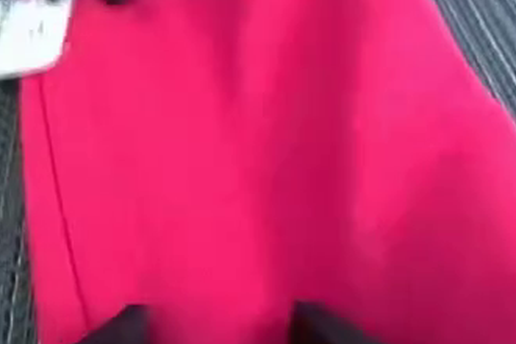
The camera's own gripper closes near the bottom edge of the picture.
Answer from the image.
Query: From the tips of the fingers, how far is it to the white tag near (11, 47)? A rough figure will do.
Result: I'd put it at 12 cm.
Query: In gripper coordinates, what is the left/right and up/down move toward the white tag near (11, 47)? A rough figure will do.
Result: You'd move 7 cm to the left and 6 cm up.
